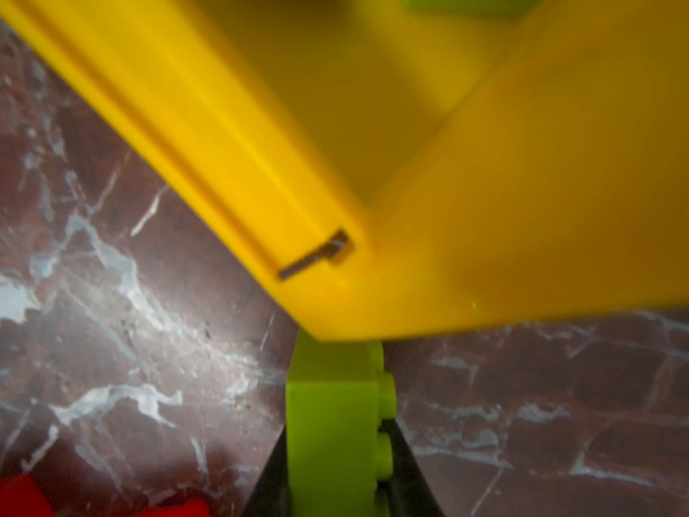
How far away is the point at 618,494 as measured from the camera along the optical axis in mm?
110

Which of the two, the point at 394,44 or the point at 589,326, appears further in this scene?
the point at 589,326

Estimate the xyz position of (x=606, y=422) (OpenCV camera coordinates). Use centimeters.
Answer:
(9.1, 5.3, 10.3)

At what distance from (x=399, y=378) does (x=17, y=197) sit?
0.124 m

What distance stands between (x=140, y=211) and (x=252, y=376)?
5.7 centimetres

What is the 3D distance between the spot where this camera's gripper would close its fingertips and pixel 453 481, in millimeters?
48

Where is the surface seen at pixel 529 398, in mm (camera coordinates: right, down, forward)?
(63, 44, 100)

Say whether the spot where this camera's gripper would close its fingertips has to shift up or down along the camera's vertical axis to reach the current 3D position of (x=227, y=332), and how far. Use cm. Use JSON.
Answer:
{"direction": "up", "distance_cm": 2.9}

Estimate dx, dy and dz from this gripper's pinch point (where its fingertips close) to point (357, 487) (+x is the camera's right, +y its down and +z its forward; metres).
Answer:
(0.005, -0.004, -0.031)

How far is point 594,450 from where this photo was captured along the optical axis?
4.15 inches

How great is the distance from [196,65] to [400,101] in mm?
54

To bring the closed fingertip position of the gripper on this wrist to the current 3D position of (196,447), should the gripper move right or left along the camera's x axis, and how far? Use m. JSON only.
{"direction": "left", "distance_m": 0.049}

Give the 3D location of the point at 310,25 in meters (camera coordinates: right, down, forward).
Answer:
(-0.009, -0.054, 0.072)

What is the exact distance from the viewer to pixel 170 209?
0.083m

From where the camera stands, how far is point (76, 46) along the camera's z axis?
0.143ft

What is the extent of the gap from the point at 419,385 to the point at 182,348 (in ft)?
0.254

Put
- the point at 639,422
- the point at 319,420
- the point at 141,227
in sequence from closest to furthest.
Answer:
the point at 319,420 → the point at 141,227 → the point at 639,422

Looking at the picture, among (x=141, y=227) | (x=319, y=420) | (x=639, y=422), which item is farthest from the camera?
(x=639, y=422)

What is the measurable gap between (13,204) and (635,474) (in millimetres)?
220

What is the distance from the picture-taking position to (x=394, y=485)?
2.59 inches

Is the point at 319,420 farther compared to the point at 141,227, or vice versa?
the point at 141,227

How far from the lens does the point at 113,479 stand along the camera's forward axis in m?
0.098

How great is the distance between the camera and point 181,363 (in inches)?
3.61

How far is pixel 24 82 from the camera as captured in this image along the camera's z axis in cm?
7.5

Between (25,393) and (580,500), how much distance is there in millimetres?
196

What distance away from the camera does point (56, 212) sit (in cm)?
8.1

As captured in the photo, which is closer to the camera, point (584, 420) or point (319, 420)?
point (319, 420)
